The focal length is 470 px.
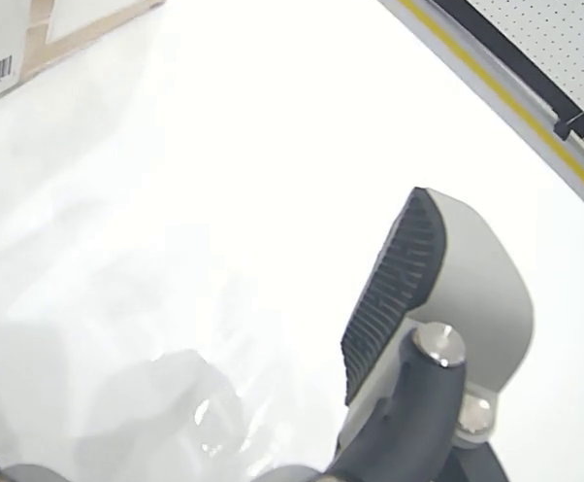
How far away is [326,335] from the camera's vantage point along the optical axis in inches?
7.72

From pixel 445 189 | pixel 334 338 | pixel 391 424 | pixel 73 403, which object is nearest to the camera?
pixel 391 424

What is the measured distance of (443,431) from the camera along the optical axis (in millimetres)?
76

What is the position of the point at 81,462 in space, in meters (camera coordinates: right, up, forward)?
(-0.060, -0.064, 0.133)

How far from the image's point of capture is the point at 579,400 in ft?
0.85

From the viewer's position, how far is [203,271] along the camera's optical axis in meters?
0.18

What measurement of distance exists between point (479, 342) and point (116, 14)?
0.610 ft

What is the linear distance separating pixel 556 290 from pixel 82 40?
0.28m

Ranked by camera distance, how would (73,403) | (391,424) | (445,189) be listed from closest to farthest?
(391,424) → (73,403) → (445,189)

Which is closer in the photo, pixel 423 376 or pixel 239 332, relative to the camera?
pixel 423 376

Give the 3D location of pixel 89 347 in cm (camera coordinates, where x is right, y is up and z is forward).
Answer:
(-6.4, -3.6, 14.6)

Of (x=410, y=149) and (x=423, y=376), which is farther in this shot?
(x=410, y=149)

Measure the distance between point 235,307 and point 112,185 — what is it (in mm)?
66

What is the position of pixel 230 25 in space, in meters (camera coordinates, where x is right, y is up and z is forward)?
(-0.033, 0.116, 0.250)

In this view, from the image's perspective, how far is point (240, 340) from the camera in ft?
0.58

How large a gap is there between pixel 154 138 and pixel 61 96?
0.140 ft

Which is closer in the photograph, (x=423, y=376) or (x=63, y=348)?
(x=423, y=376)

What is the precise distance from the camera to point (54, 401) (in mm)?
135

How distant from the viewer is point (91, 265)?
6.14 inches

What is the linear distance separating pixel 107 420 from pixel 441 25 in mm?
1966

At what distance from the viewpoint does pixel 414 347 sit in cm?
8.0

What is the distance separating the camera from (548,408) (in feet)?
0.80

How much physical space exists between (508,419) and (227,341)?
0.428ft
